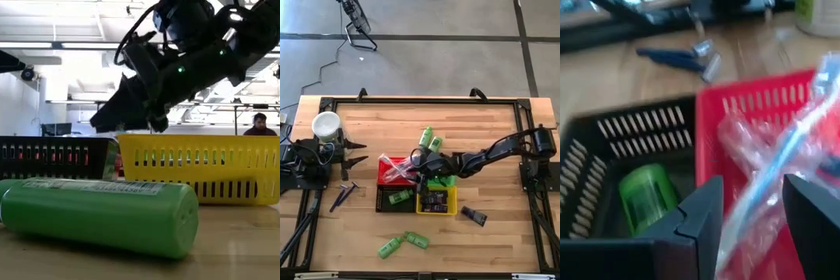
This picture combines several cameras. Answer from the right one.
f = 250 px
### what in-plane offset gets the end effector aligned with the green bottle at pixel (645, 193) in the wrist cam view
Options: 3 inches right / 2 inches down | 3 inches left / 2 inches down | 3 inches left / 2 inches up | 3 inches right / 2 inches up
3 inches left / 2 inches down

### depth from camera for the red basket at pixel (751, 98)
Options: 2 inches | 8 inches | 4 inches
8 inches

### What's the forward offset of the black basket at pixel (612, 140) from the fingertips along the tool axis?
Options: 14 inches | 4 inches | 7 inches | 10 inches
4 inches

### What is the distance between the camera and the green bottle at pixel (645, 193)?
Options: 7 inches | 4 inches
7 inches

### Work out how far left or right the black basket at pixel (612, 140) is from the claw.
Options: 5 inches right | 5 inches left
5 inches left

### Based on the hand-eye camera, up or down to aim at the red basket at pixel (751, 98)?
Options: down | up
up

